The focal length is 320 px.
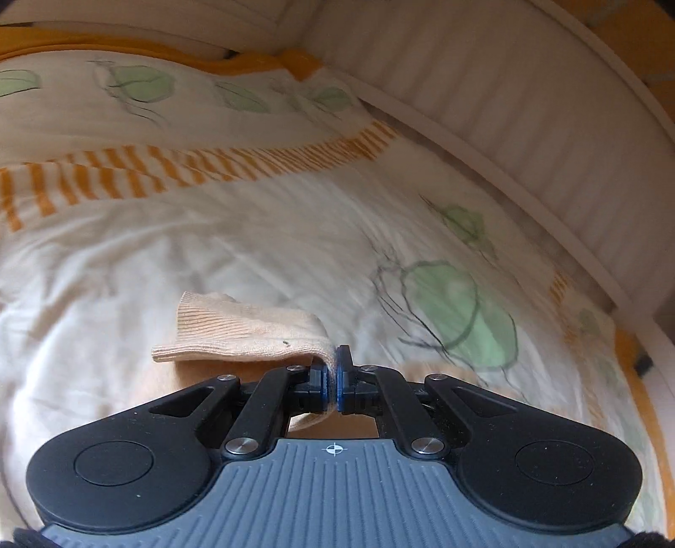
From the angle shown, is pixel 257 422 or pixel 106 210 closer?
pixel 257 422

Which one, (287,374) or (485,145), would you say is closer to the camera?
(287,374)

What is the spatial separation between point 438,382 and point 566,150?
128.9 centimetres

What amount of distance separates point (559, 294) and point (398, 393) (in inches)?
45.84

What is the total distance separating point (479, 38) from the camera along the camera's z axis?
81.8cm

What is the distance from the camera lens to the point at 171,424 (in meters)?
0.064

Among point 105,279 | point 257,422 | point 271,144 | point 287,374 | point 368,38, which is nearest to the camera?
point 257,422

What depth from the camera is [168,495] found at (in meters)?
0.042

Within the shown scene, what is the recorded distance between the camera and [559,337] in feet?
2.149

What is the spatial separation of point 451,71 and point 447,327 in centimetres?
102.2

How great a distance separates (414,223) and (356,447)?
2.137 ft

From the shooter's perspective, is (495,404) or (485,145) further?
(485,145)

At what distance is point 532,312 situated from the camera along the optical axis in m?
0.653

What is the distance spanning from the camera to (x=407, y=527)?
39 mm

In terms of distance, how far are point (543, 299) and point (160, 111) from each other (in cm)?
104.7

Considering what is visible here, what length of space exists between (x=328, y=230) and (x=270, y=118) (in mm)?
370

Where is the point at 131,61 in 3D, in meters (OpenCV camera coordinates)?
(-0.359, -0.392, 0.366)

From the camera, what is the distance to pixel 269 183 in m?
0.465

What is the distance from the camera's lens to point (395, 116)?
3.317 ft

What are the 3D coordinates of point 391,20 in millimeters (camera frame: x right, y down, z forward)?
(224, -1014, 884)

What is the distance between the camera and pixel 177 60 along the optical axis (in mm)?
523

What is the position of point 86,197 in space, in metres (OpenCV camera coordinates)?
(-0.238, -0.082, 0.226)

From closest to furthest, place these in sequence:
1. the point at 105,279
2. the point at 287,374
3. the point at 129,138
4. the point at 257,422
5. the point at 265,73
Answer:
the point at 257,422 → the point at 287,374 → the point at 105,279 → the point at 129,138 → the point at 265,73
